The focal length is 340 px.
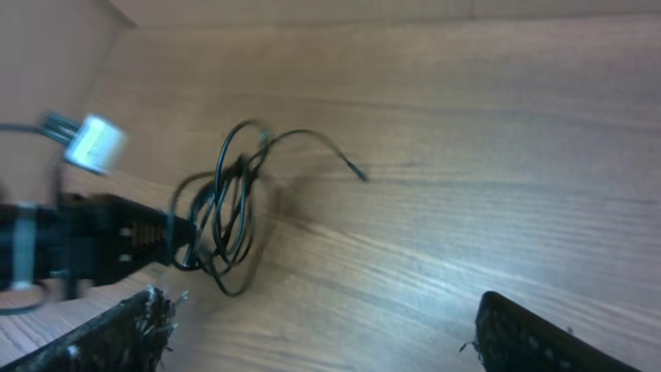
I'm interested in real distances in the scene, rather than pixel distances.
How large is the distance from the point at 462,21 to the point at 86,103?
88.2 centimetres

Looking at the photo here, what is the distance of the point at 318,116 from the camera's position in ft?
1.876

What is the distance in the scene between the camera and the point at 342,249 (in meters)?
0.480

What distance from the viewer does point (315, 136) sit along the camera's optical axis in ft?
1.840

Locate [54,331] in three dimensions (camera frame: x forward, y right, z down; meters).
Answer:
(0.624, -0.514, 0.276)

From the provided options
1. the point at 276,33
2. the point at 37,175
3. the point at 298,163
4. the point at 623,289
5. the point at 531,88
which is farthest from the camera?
the point at 37,175

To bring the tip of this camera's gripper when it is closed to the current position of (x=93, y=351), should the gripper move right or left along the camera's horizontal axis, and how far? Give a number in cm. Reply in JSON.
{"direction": "left", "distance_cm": 4.5}

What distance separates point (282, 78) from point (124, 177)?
0.392 meters

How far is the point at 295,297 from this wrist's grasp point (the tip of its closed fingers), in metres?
0.409

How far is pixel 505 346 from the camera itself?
0.264 feet

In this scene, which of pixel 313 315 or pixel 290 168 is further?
pixel 290 168

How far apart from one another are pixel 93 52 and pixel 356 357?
3.120 feet

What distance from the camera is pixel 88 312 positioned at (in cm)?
60.8

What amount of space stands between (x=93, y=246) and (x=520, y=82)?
534mm

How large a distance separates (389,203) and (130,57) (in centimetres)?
76.7

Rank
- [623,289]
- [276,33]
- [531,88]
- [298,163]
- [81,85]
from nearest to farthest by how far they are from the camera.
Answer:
[623,289] → [531,88] → [298,163] → [276,33] → [81,85]

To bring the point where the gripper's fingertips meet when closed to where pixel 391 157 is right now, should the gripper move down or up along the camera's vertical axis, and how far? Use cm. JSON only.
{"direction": "up", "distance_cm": 7.4}

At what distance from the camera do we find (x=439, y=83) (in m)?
0.513

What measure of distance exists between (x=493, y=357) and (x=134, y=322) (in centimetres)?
8.8

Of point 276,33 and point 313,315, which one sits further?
point 276,33

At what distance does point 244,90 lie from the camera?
655 millimetres

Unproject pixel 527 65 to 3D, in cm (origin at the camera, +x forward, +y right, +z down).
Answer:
(47.3, 28.4, -16.9)

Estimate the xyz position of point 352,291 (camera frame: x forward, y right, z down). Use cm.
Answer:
(45.6, 3.4, 14.7)

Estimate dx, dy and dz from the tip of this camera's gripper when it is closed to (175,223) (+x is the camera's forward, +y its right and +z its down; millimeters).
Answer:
(215, -141, 2)

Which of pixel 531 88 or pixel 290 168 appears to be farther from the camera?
pixel 290 168

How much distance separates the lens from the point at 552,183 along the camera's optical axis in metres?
0.413

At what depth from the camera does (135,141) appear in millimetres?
721
